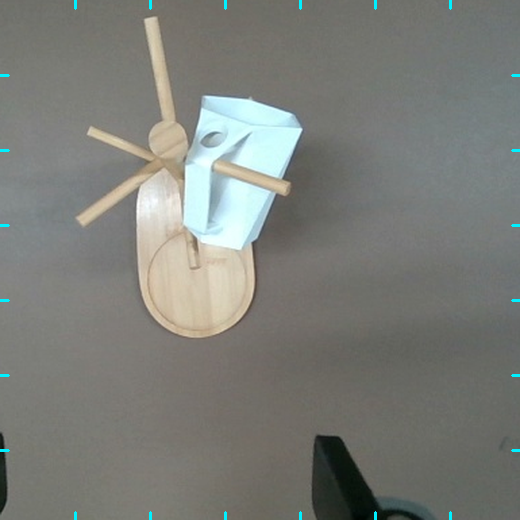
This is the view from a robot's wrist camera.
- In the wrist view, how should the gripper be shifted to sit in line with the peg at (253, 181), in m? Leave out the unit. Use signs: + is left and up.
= [-0.051, 0.104]
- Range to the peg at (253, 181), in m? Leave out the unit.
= 0.351
